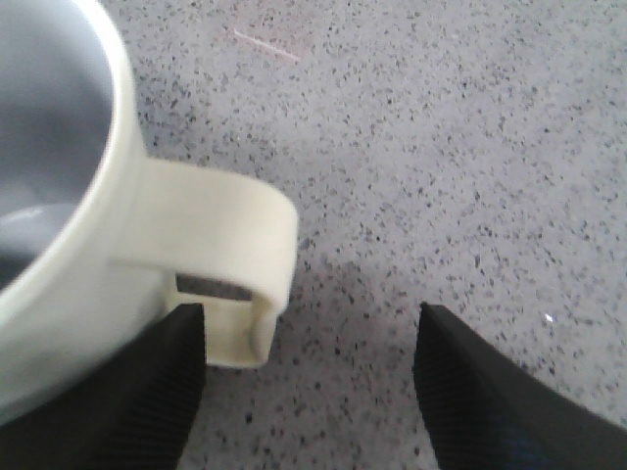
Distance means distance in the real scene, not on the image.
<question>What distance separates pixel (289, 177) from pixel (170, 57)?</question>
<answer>My estimate is 7.4 centimeters.</answer>
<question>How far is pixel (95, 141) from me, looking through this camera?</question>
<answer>About 13.0 centimeters from the camera.</answer>
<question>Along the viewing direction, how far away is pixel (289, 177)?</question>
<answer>Looks like 18.5 centimeters.</answer>
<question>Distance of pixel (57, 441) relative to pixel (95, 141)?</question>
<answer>8.6 centimeters</answer>
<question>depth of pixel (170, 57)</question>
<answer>Looks like 20.3 centimeters.</answer>
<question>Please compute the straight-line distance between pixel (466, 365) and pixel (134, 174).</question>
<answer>approx 6.1 centimeters</answer>
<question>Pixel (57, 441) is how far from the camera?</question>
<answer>6.5 centimeters from the camera.</answer>
